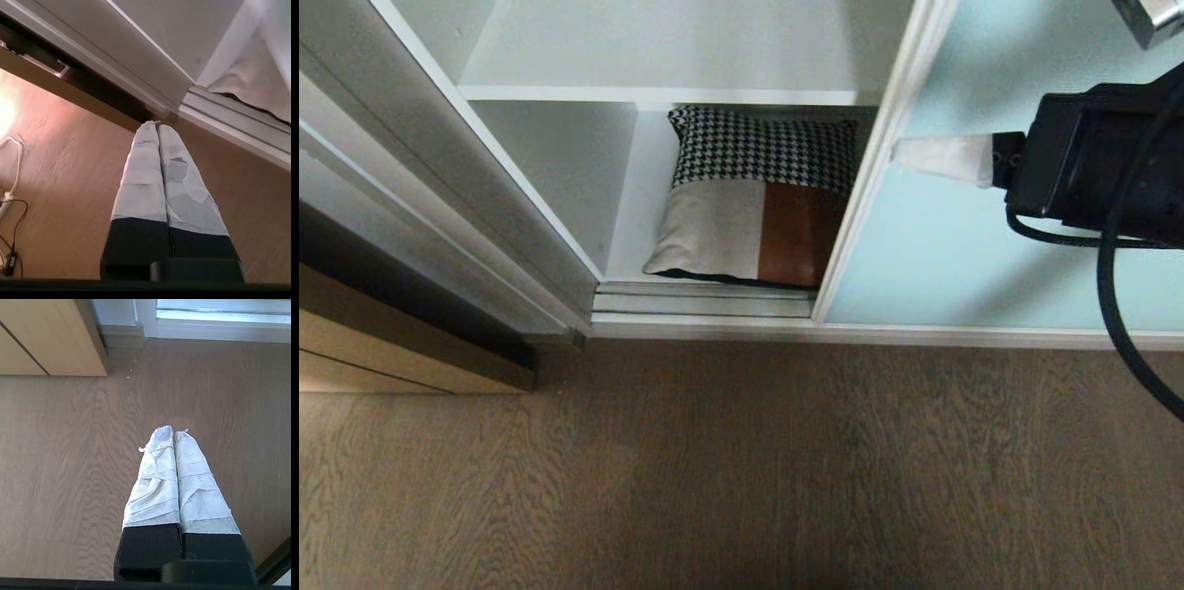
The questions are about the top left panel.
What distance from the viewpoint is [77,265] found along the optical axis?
0.992 m

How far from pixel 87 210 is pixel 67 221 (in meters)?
0.128

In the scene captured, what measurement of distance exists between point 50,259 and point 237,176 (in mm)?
866

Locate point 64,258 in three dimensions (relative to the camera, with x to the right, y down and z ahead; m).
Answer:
(-0.334, 0.463, 1.050)

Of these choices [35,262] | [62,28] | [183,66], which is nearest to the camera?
[62,28]

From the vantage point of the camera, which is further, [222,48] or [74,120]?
[74,120]

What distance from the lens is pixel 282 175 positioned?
25.74 inches

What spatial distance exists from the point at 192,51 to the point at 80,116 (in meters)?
0.680

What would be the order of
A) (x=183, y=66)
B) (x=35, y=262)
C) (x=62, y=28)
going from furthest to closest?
(x=35, y=262) > (x=183, y=66) > (x=62, y=28)

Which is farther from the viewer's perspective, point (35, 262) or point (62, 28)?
point (35, 262)

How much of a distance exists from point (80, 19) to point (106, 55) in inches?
3.72

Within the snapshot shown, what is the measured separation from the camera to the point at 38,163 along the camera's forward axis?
4.419ft

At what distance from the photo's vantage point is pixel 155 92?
726 mm

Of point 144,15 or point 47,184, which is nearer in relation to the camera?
point 144,15

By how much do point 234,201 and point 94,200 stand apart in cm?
54.5

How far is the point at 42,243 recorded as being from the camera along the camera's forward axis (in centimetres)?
116.0

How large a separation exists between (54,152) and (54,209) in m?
0.283

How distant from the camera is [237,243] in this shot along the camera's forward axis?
2.210 feet

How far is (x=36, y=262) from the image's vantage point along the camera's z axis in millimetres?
1154

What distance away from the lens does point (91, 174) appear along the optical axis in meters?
1.074

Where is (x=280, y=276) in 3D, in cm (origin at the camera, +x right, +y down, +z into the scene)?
(30.6, 29.7, 60.1)

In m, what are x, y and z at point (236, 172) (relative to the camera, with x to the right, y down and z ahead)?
(0.247, 0.074, 0.725)

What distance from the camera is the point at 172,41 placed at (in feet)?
2.177
